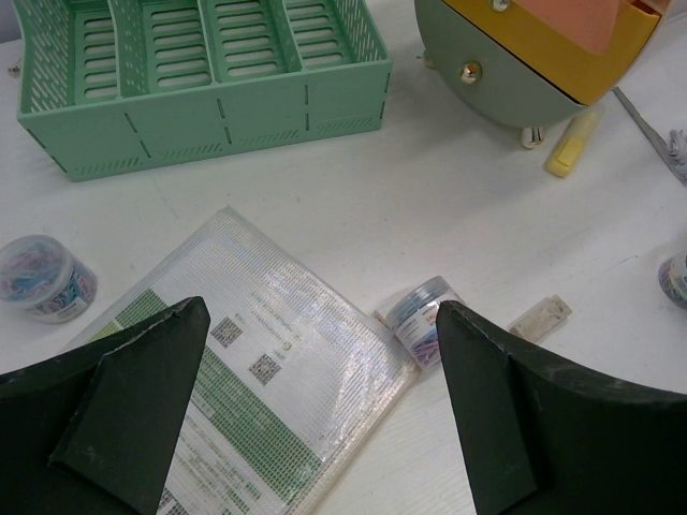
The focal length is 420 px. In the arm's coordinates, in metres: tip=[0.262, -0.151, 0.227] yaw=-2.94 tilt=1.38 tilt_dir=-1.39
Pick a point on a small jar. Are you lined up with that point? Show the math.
Small jar: at (44, 279)
Spot straight below the gripper: (315, 406)
Error right in the image ≈ -0.213 m
Error up in the image ≈ 0.084 m
Image right, in the arm's axes = (cos(yaw), sin(yaw)) = (cos(-2.94), sin(-2.94)) = (-0.980, -0.200)
Image up, in the arm's axes = (-sin(yaw), cos(yaw)) = (0.200, -0.980)
Move = error right · image right + error up · image up = -0.213 · (-0.980, -0.200) + 0.084 · (0.200, -0.980) = (0.226, -0.040) m
Target = tip + move = (0.262, -0.151) + (0.226, -0.040) = (0.488, -0.191) m
Distance to move = √(0.226² + (-0.040)²) = 0.230 m
Lined up (within 0.02 m)? 0.230 ≥ 0.02, so no
